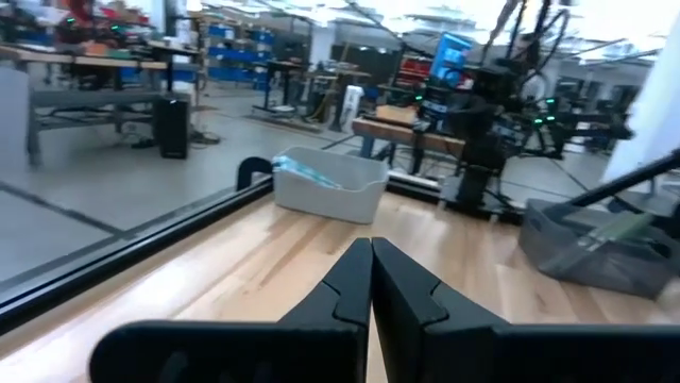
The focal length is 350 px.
The estimated depth of the surface at (302, 313) from the camera is six centimetres.
Of the surface at (325, 103) and the surface at (96, 25), the camera is farther from the surface at (325, 103).
Along the camera's viewing axis, the surface at (262, 97) is five hundred eighty-one centimetres out.
The depth of the surface at (65, 23) exceeds that of the surface at (162, 219) by seventy-six centimetres.
The camera sees the surface at (129, 288) at a depth of thirty-five centimetres.
